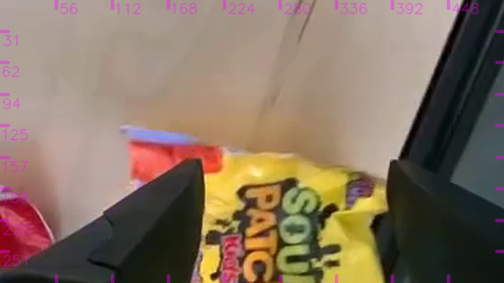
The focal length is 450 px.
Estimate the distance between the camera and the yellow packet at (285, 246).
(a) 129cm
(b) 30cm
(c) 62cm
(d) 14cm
d
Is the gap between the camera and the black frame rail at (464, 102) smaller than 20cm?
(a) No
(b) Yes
b
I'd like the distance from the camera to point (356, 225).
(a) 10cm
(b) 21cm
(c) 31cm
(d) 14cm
d
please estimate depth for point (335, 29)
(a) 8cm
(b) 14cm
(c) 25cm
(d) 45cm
b
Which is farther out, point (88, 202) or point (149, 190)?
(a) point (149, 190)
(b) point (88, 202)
b
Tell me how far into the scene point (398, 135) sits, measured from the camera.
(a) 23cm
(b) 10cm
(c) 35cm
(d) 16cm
d
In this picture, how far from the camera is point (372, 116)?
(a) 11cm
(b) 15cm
b
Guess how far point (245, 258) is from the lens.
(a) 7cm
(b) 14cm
b
